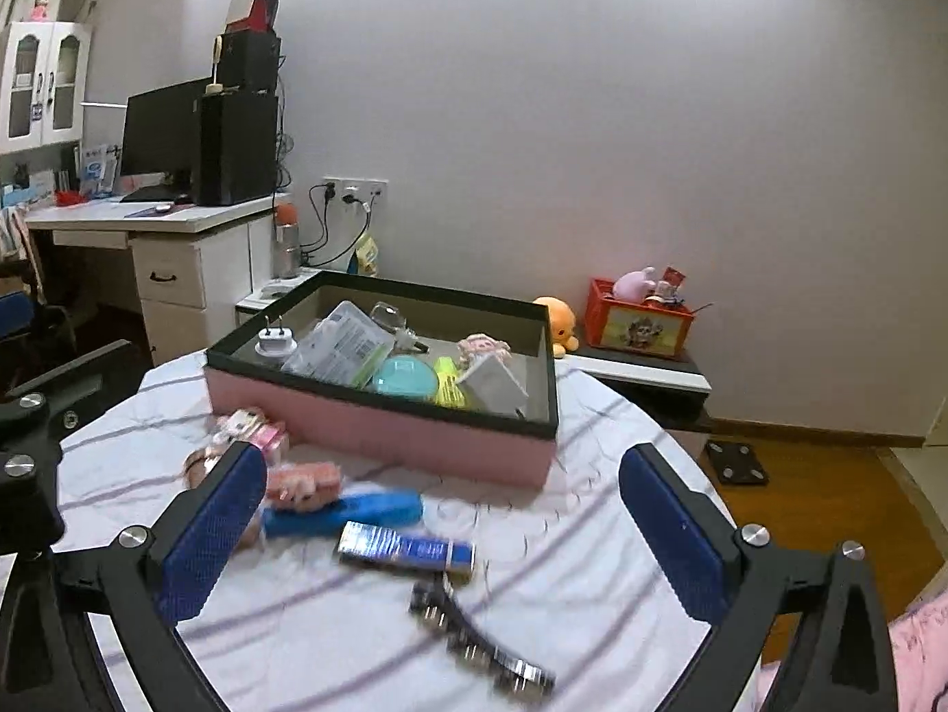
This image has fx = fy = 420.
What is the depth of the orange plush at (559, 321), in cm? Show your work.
True size ≈ 16.9 cm
Opposite edges: (550, 297), (570, 352)
Apparent size = sqrt((570 - 550)^2 + (352 - 297)^2) = 59 px
Depth = focal length * true size / apparent size = 420 * 16.9 / 59 = 120.3 cm
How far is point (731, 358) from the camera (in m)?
1.370
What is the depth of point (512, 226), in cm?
135.9
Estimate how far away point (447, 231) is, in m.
1.403
